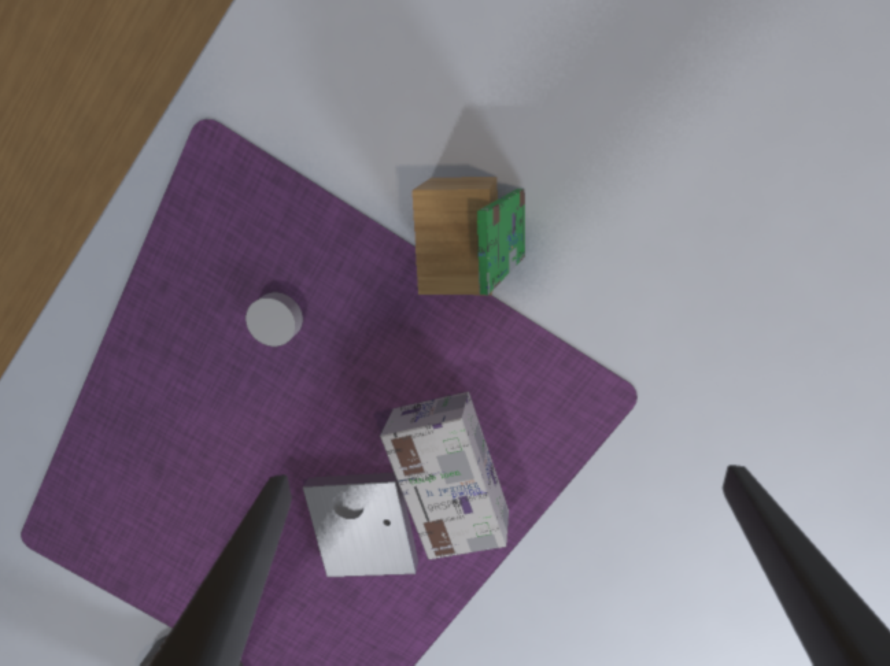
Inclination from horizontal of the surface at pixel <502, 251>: 78°
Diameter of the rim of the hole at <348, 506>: 2 cm
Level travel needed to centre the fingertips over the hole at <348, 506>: 22 cm
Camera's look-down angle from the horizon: 66°
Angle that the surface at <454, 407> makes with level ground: 90°
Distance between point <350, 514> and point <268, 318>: 15 cm
